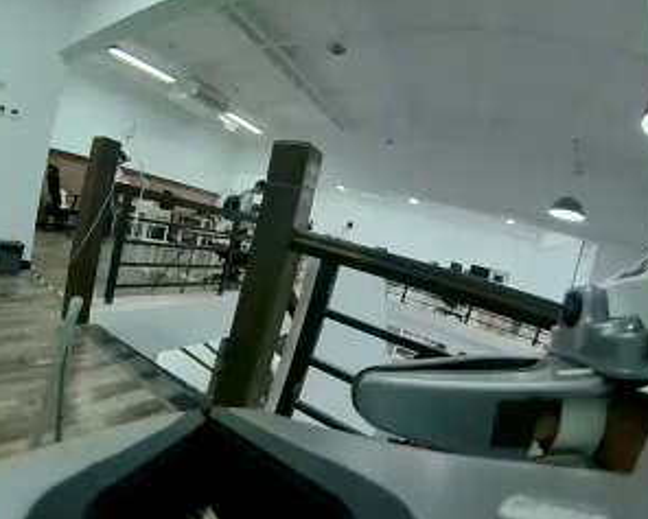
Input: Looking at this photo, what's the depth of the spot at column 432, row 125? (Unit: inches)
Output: 200.6 inches
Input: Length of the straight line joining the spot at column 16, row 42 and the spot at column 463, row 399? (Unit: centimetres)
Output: 350.6 centimetres
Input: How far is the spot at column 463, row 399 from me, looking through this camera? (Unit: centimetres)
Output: 12.9 centimetres
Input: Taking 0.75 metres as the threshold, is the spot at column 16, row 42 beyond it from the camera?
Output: yes
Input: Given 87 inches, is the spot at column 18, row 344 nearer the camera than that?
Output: yes
